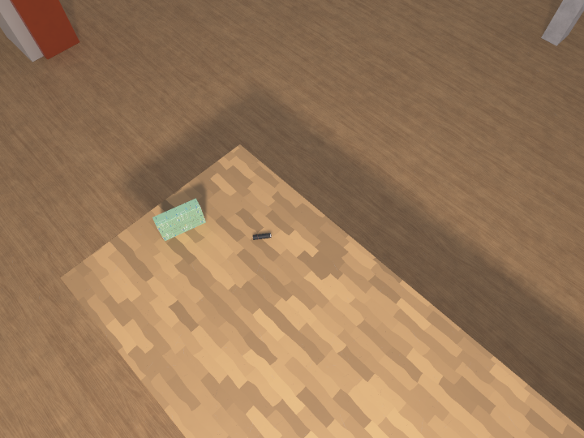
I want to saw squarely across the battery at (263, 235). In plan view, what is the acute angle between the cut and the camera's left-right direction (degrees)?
82°.

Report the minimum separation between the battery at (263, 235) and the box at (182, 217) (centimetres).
14 centimetres.

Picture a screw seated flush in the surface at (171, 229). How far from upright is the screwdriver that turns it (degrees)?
90°.

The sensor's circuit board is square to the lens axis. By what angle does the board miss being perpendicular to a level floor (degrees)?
60°.

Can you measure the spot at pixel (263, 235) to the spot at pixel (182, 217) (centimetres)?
22 centimetres.

